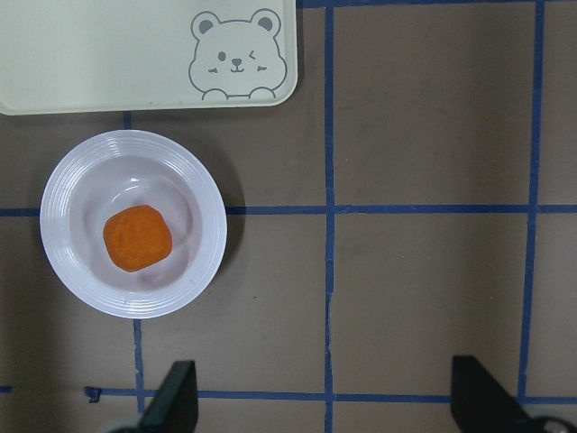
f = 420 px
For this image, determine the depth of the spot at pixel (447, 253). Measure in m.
0.499

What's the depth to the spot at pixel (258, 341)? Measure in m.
0.523

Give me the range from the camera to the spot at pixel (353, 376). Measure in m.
0.522

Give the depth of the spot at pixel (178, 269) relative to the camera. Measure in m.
0.501

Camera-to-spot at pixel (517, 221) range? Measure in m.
0.490

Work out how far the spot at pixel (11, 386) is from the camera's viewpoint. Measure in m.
0.548

